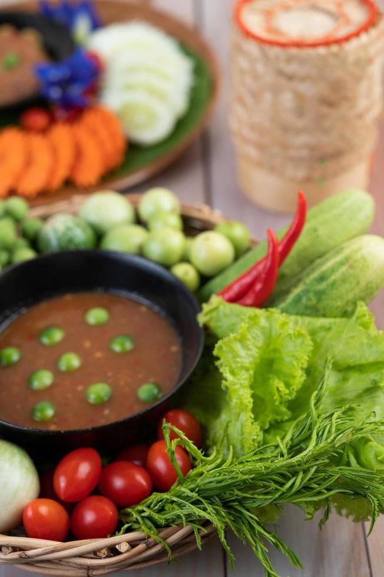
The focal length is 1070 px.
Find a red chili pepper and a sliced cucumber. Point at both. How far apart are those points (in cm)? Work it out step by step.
Red chili pepper: at (257, 267), depth ≈ 58.8 cm
Sliced cucumber: at (151, 88), depth ≈ 80.8 cm
Gap across the image ≈ 15.4 cm
Depth gap = 80.8 − 58.8 = 22.0 cm
Total distance = √(gap across the image² + depth gap²) = √(15.4² + 22.0²) = 26.9 cm
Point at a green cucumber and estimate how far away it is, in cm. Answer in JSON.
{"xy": [311, 241], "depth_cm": 61.2}
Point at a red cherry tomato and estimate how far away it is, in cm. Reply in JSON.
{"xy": [77, 474], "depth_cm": 52.2}
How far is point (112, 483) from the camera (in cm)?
52.9
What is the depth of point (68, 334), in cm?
60.8
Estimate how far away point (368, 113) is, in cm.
71.5
